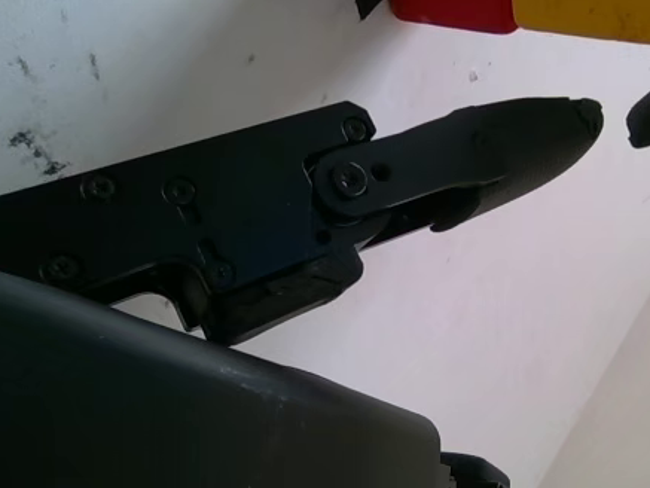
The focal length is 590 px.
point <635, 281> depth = 60.1 centimetres
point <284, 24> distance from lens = 17.4 centimetres
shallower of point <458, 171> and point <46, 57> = point <458, 171>
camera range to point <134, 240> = 8.1 centimetres
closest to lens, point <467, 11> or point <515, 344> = point <467, 11>
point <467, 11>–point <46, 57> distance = 11.5 centimetres
